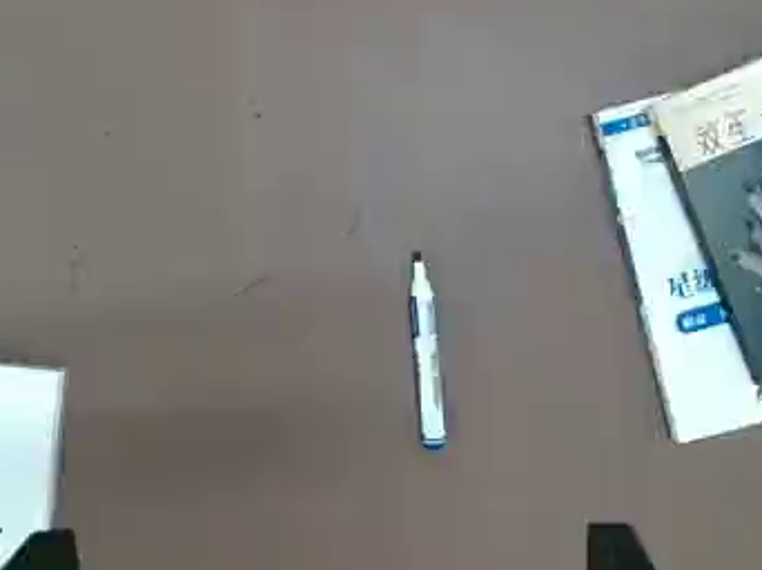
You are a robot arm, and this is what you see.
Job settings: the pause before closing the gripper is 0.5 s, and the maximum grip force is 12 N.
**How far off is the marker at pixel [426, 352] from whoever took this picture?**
Around 596 mm

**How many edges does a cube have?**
Twelve edges

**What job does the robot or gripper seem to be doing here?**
It seems to be getting ready to pick up the pen-like object lying in the middle.

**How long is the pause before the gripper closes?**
The pause before the gripper closes is 0.5 s.

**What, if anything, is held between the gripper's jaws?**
Nothing is held; the two dark jaw tips at the bottom edge are apart and empty.

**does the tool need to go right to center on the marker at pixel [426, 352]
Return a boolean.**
True

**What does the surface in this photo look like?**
It is a plain, smooth brownish-grey surface with a few small dark marks and scuffs.

